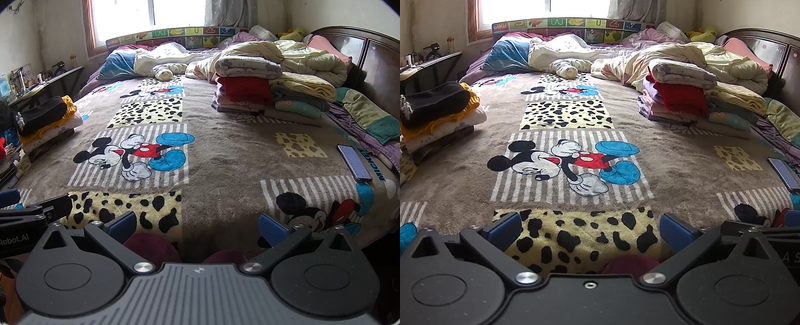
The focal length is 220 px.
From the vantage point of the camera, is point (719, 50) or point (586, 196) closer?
point (586, 196)

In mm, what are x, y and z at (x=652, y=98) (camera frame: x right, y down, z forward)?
(185, -223, 713)

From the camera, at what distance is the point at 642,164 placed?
52.3 centimetres

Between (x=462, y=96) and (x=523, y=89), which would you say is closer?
(x=462, y=96)

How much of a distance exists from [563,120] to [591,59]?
3.169 feet

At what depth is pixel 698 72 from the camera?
0.64 m

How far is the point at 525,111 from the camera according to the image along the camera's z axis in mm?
779

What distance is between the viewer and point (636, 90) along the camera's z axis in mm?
1036

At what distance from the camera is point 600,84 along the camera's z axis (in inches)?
44.02

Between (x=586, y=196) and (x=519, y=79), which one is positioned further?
(x=519, y=79)

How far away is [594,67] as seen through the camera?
4.241ft

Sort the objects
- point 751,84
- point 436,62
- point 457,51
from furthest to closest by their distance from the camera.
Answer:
point 457,51 > point 436,62 > point 751,84

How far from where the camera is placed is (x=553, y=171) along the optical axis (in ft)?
1.57

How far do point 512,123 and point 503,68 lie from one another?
3.054 feet

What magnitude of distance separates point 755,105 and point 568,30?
5.421 ft

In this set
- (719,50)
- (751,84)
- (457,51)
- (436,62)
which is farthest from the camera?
(457,51)

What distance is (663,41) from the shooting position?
1499 mm

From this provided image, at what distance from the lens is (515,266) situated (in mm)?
64

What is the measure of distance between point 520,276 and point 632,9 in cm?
211.5

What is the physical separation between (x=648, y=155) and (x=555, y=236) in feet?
1.08

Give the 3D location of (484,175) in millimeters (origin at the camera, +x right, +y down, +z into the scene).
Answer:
(-262, 30, 443)

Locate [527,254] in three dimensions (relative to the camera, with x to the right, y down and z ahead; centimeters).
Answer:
(-11.7, 15.1, 31.6)

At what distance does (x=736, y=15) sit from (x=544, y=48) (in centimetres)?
157.5
